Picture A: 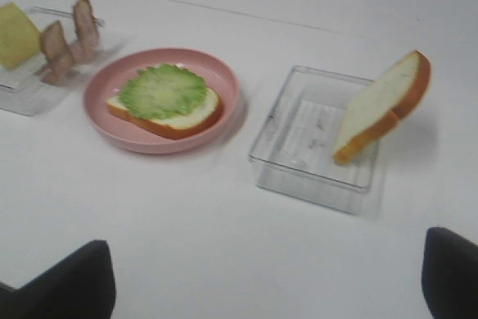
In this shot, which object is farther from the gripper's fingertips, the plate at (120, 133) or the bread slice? plate
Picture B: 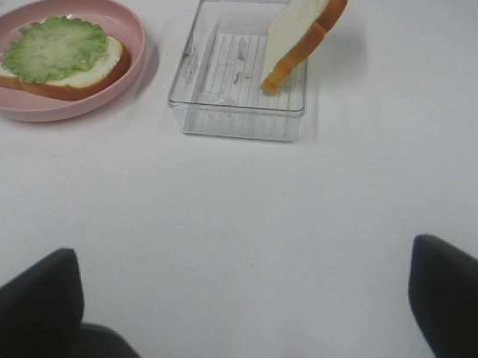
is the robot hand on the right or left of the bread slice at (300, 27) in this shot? left
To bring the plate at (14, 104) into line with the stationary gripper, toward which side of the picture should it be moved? right
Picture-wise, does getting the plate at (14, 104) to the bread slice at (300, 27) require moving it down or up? up
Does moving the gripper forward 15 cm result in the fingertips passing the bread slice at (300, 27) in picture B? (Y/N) N
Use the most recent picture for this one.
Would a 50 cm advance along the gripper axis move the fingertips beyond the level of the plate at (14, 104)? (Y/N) Y
